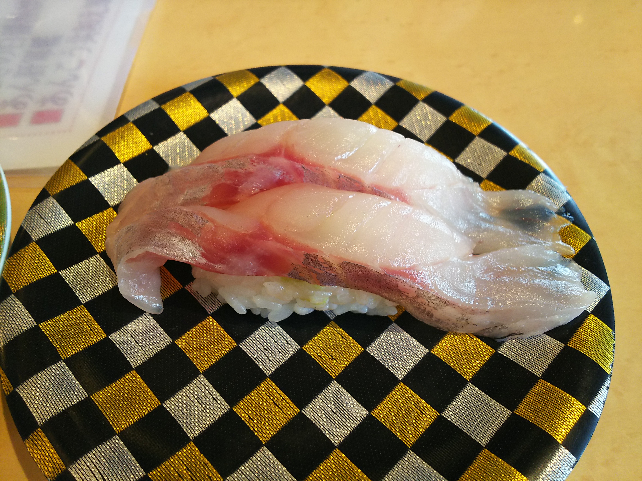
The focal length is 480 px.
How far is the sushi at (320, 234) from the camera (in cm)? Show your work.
Edges: (107, 234), (580, 268)
Actual size ~ 12.1 cm
Size in the image = sqrt((580 - 107)**2 + (268 - 234)**2) = 474 px
Depth = focal length * actual size / size in the image = 480 * 12.1 / 474 = 12.3 cm
